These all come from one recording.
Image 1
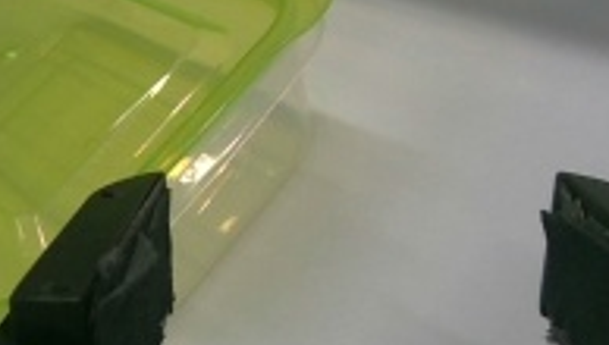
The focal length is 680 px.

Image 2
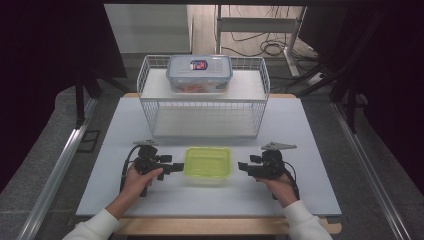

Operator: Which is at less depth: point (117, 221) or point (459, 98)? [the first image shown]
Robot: Point (117, 221), I think.
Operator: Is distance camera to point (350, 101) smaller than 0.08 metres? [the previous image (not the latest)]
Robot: nope
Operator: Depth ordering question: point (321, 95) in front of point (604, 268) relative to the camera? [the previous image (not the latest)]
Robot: nope
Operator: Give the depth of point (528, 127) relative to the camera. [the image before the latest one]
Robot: Roughly 0.17 metres.
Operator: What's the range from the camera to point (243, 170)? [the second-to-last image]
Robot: 0.19 metres or so.
